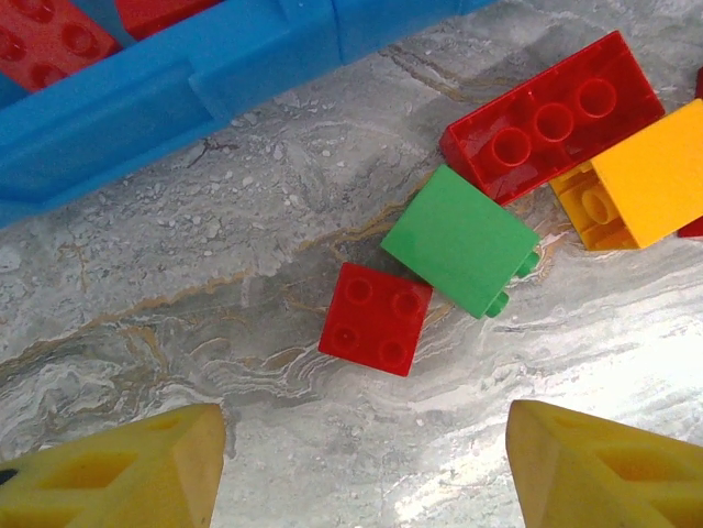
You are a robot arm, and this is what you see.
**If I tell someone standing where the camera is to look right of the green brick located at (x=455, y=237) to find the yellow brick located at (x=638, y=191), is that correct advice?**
yes

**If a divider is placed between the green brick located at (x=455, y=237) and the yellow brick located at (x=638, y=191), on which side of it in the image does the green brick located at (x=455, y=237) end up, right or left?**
left

